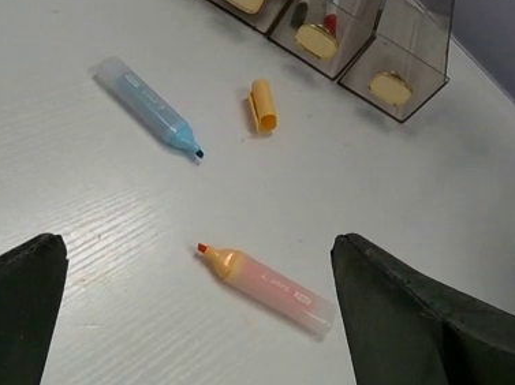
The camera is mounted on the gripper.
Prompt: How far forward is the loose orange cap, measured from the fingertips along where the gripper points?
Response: 0.238 m

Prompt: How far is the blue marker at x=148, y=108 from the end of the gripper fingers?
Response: 0.253 m

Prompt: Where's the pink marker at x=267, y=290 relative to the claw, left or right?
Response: right

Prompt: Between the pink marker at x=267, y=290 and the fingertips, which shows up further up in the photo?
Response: the fingertips

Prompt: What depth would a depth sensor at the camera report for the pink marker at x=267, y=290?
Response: 0.348 m

